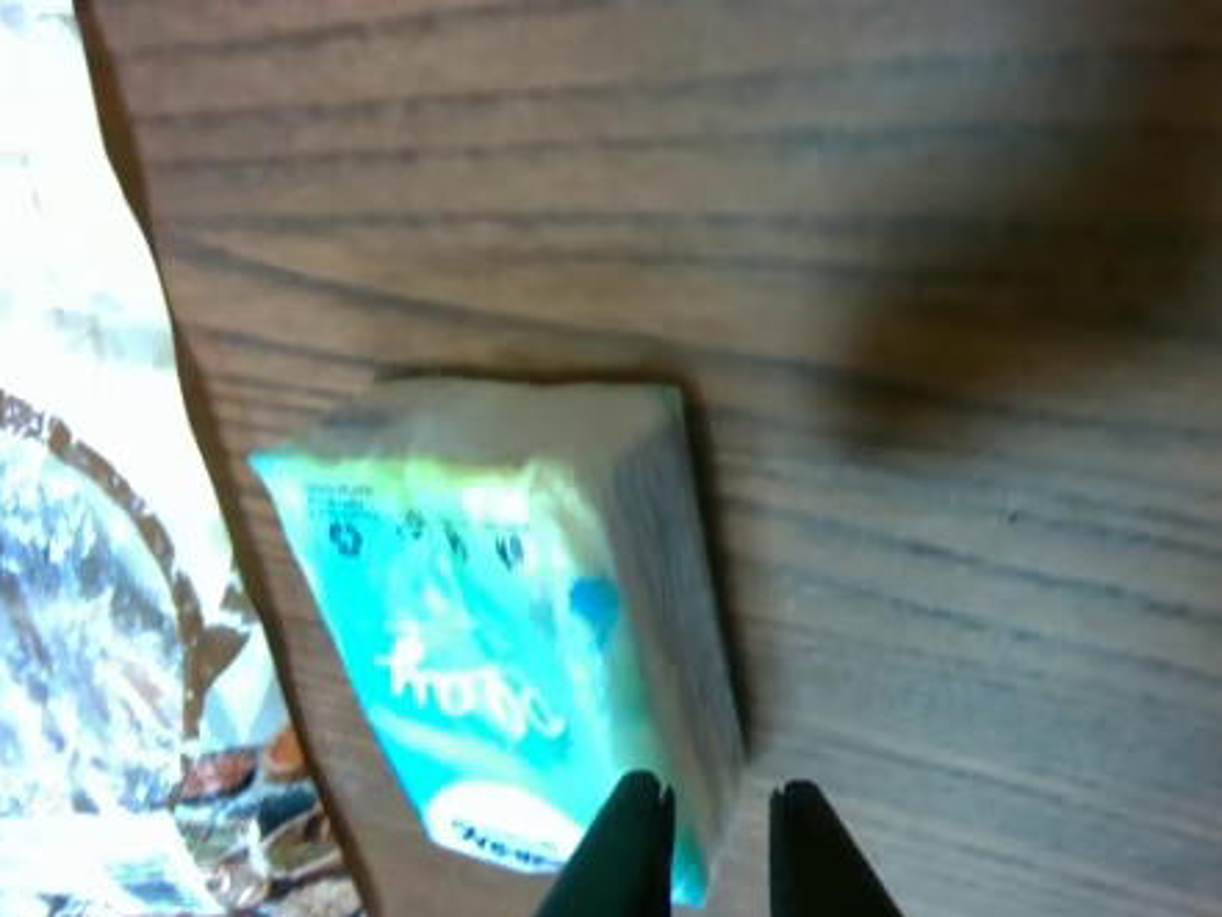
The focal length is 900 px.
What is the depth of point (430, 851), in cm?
19.7
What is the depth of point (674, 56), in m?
0.096
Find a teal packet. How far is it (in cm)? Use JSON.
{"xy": [483, 500], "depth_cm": 10.1}
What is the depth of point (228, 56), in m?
0.113
